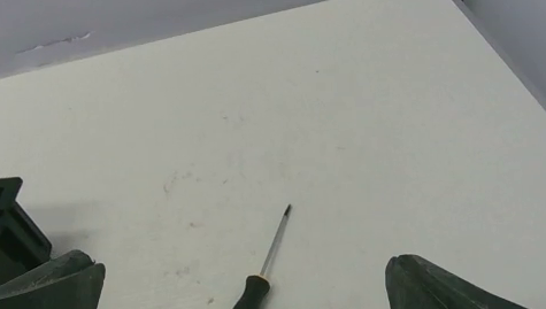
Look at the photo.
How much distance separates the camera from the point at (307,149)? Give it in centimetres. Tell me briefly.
The point at (307,149) has a depth from the camera of 44.7 cm.
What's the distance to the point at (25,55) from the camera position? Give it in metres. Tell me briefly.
Measured from the camera, the point at (25,55) is 0.626 m away.
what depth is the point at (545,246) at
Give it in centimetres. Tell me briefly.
From the viewpoint of this photo, the point at (545,246) is 35.2 cm away.
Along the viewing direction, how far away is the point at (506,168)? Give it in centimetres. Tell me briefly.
The camera sees the point at (506,168) at a depth of 40.4 cm.
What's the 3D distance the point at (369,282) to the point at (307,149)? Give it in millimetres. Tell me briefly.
distance from the point at (369,282) to the point at (307,149) is roughly 141 mm
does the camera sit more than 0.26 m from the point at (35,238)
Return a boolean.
true
